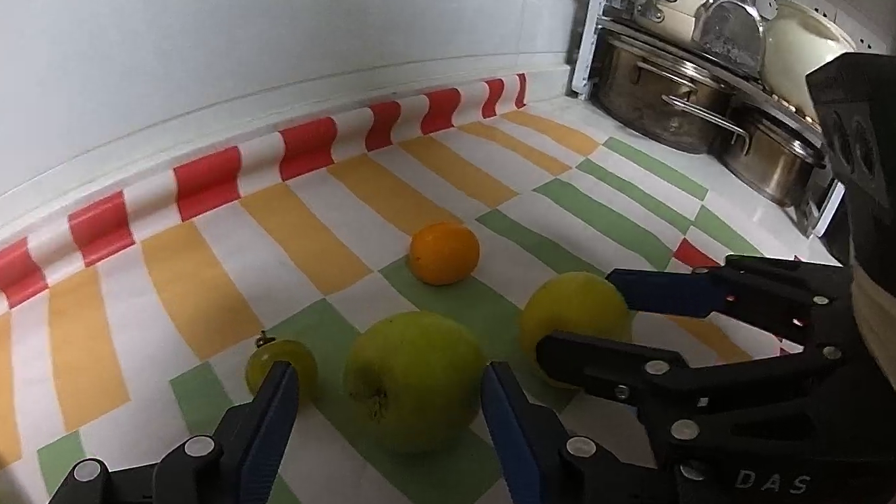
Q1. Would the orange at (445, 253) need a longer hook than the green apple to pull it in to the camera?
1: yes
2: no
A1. 1

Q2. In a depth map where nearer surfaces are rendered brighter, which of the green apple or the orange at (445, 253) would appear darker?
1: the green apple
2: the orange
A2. 2

